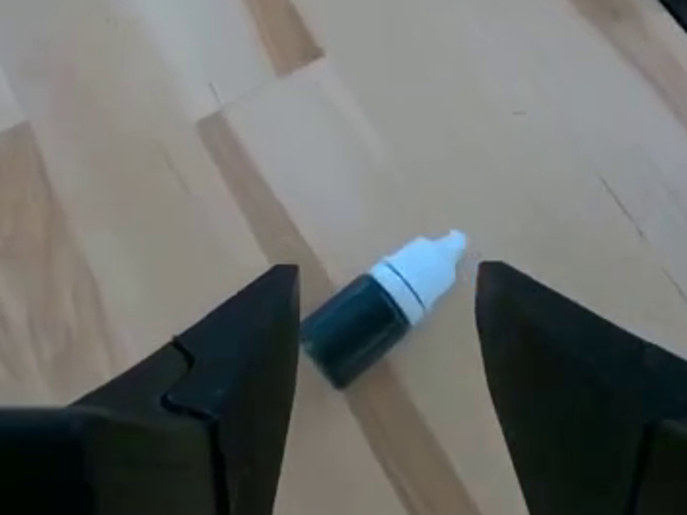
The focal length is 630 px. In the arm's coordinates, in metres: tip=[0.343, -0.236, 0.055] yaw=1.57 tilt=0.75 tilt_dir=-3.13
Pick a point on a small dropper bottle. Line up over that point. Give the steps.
Small dropper bottle: at (355, 327)
Where the gripper would land: (382, 336)
Offset right in the image ≈ -0.007 m
Offset up in the image ≈ 0.002 m
Image right, in the arm's axes = (cos(yaw), sin(yaw)) = (cos(1.57), sin(1.57)) = (0.001, 1.000)
Image up, in the arm's axes = (-sin(yaw), cos(yaw)) = (-1.000, 0.001)
Move = offset right × image right + offset up × image up = -0.007 × (0.001, 1.000) + 0.002 × (-1.000, 0.001) = (-0.002, -0.007) m
Target = tip + move = (0.343, -0.236) + (-0.002, -0.007) = (0.341, -0.243) m
Distance to move = √((-0.002)² + (-0.007)²) = 0.007 m
Lined up to begin with (within 0.02 m)? 0.007 < 0.02, so yes
